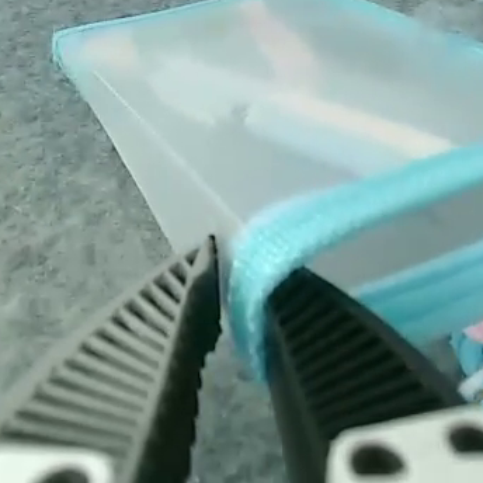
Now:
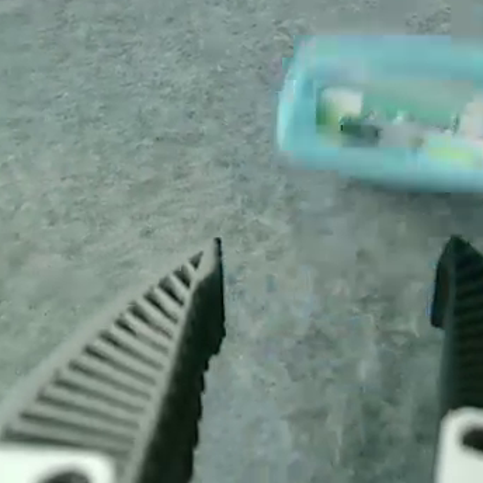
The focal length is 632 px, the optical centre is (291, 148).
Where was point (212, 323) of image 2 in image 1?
on the gripper
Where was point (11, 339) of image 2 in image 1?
out of view
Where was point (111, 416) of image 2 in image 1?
on the gripper
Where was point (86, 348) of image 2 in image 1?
on the gripper
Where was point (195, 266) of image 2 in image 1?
on the gripper
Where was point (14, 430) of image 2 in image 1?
on the gripper
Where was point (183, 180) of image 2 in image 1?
out of view
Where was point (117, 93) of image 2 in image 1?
out of view
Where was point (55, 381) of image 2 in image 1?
on the gripper
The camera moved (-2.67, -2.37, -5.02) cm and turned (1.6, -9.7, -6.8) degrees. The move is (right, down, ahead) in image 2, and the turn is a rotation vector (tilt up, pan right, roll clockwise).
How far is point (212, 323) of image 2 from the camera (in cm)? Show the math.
Same point in image 1: it moves with the camera, so can't triangulate
Depth: about 11.8 cm
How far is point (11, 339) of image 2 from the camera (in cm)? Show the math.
Same point in image 1: out of view, so can't triangulate
Depth: about 27.4 cm
